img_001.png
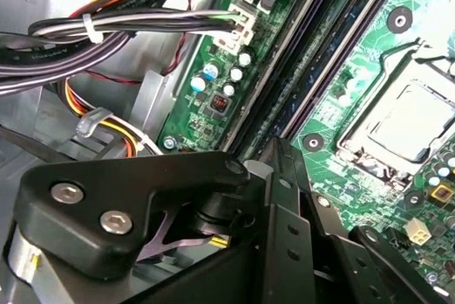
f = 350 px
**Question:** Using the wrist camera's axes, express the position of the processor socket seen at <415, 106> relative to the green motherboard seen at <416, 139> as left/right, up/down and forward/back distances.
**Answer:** Left by 0.5 cm, up by 1.6 cm, back by 0.9 cm

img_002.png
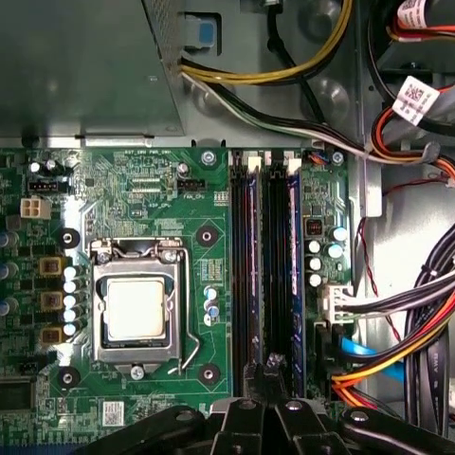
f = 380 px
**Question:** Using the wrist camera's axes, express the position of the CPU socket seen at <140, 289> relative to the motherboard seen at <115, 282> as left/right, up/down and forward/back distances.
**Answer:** Right by 1.3 cm, down by 0.4 cm, forward by 0.1 cm

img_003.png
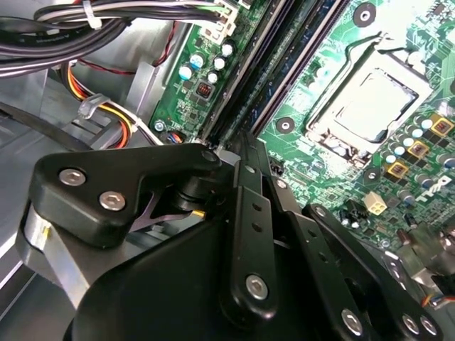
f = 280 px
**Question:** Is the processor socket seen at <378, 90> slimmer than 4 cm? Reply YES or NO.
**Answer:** NO

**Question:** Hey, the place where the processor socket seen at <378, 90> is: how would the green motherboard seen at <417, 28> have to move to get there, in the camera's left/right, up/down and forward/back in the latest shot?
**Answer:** Left by 1.4 cm, down by 3.0 cm, forward by 1.4 cm

